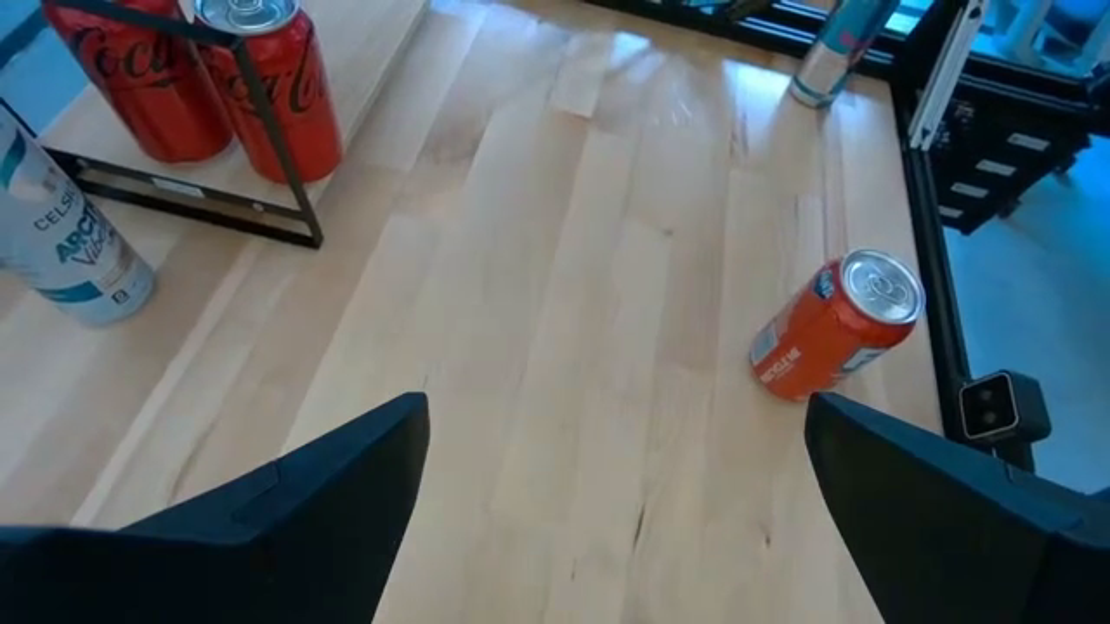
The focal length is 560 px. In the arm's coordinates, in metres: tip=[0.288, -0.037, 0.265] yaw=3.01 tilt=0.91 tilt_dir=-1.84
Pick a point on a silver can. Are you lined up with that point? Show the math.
Silver can: at (66, 252)
Spot straight below the gripper: (505, 580)
Error right in the picture ≈ -0.267 m
Error up in the picture ≈ 0.158 m
Picture right, in the arm's axes = (cos(yaw), sin(yaw)) = (cos(3.01), sin(3.01)) = (-0.991, 0.131)
Picture up, in the arm's axes = (-sin(yaw), cos(yaw)) = (-0.131, -0.991)
Move = error right × picture right + error up × picture up = -0.267 × (-0.991, 0.131) + 0.158 × (-0.131, -0.991) = (0.244, -0.192) m
New position = tip + move = (0.288, -0.037) + (0.244, -0.192) = (0.532, -0.229) m
Length of the move = √(0.244² + (-0.192)²) = 0.310 m
Lined up (within 0.02 m)? 0.310 ≥ 0.02, so no
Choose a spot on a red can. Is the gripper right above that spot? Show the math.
Red can: at (144, 68)
Spot straight below the gripper: (505, 580)
Error right in the picture ≈ -0.237 m
Error up in the picture ≈ 0.257 m
Picture right, in the arm's axes = (cos(yaw), sin(yaw)) = (cos(3.01), sin(3.01)) = (-0.991, 0.131)
Picture up, in the arm's axes = (-sin(yaw), cos(yaw)) = (-0.131, -0.991)
Move = error right × picture right + error up × picture up = -0.237 × (-0.991, 0.131) + 0.257 × (-0.131, -0.991) = (0.201, -0.286) m
New position = tip + move = (0.288, -0.037) + (0.201, -0.286) = (0.489, -0.323) m
Length of the move = √(0.201² + (-0.286)²) = 0.350 m
Lined up (within 0.02 m)? 0.350 ≥ 0.02, so no
